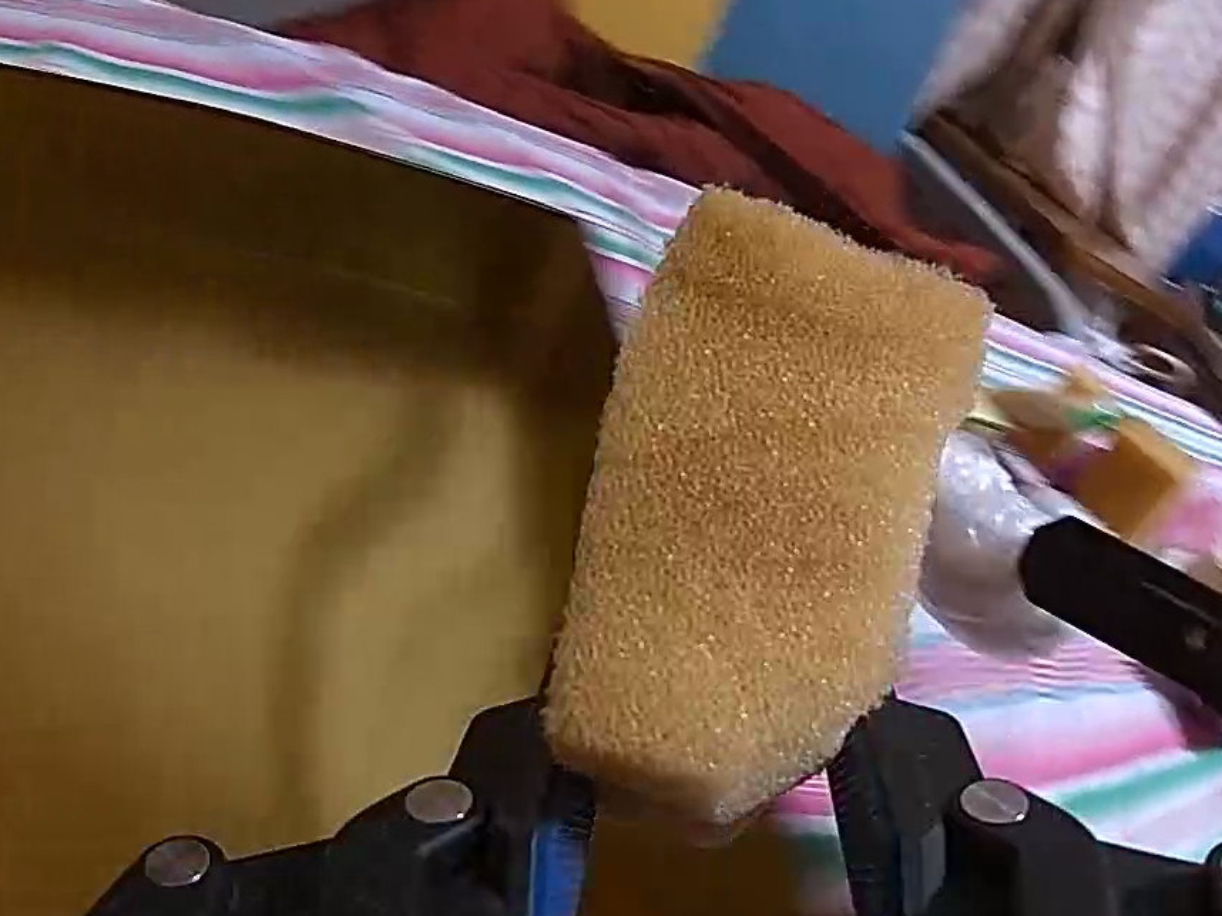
Side to side, the width of the yellow sponge is about 3.5 cm.
Measured end to end, the yellow sponge is approximately 6.1 cm.
The vector from the yellow box at pixel (20, 432) to the yellow sponge at pixel (775, 489) has a length of 21.1 cm.
